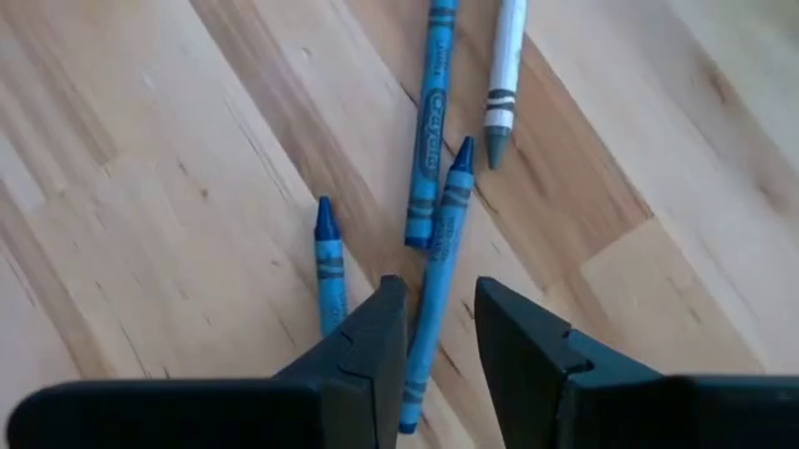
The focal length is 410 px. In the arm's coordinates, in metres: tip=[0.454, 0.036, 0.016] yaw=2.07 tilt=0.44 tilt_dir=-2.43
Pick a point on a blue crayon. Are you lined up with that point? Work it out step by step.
Blue crayon: pixel (458, 186)
Spot straight below the gripper: (447, 287)
Error right in the picture ≈ 0.005 m
Error up in the picture ≈ 0.032 m
Picture right, in the arm's axes = (cos(yaw), sin(yaw)) = (cos(2.07), sin(2.07)) = (-0.479, 0.878)
Picture up, in the arm's axes = (-sin(yaw), cos(yaw)) = (-0.878, -0.479)
Move = error right × picture right + error up × picture up = 0.005 × (-0.479, 0.878) + 0.032 × (-0.878, -0.479) = (-0.030, -0.011) m
Target = tip + move = (0.454, 0.036) + (-0.030, -0.011) = (0.424, 0.025) m
Length of the move = √((-0.030)² + (-0.011)²) = 0.032 m
Lined up (within 0.02 m)? 0.032 ≥ 0.02, so no
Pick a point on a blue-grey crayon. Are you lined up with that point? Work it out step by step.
Blue-grey crayon: pixel (326, 232)
Spot straight below the gripper: (447, 287)
Error right in the picture ≈ -0.037 m
Error up in the picture ≈ 0.017 m
Picture right, in the arm's axes = (cos(yaw), sin(yaw)) = (cos(2.07), sin(2.07)) = (-0.479, 0.878)
Picture up, in the arm's axes = (-sin(yaw), cos(yaw)) = (-0.878, -0.479)
Move = error right × picture right + error up × picture up = -0.037 × (-0.479, 0.878) + 0.017 × (-0.878, -0.479) = (0.003, -0.041) m
Target = tip + move = (0.454, 0.036) + (0.003, -0.041) = (0.457, -0.005) m
Length of the move = √(0.003² + (-0.041)²) = 0.041 m
Lined up (within 0.02 m)? 0.041 ≥ 0.02, so no
